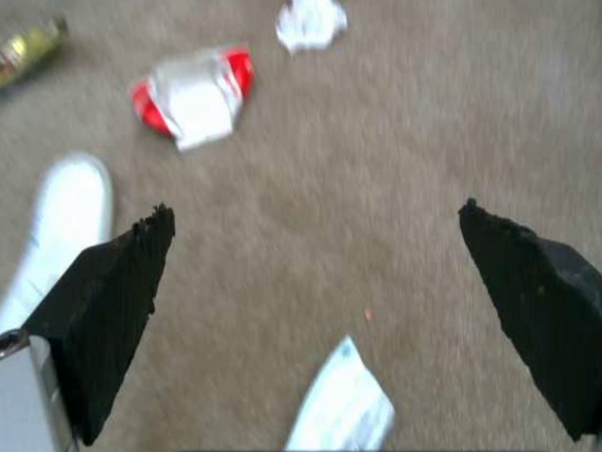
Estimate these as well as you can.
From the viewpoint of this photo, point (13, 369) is 6.2 centimetres away.
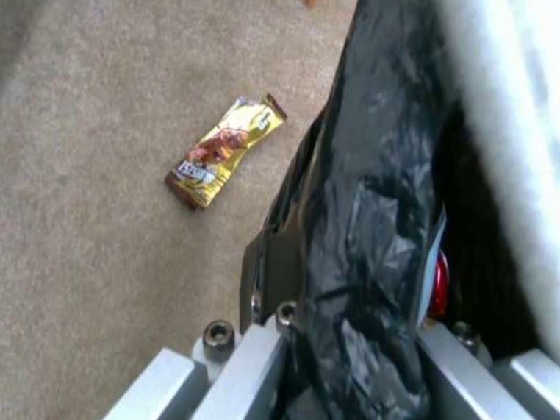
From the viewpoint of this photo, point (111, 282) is 45.9 centimetres away.
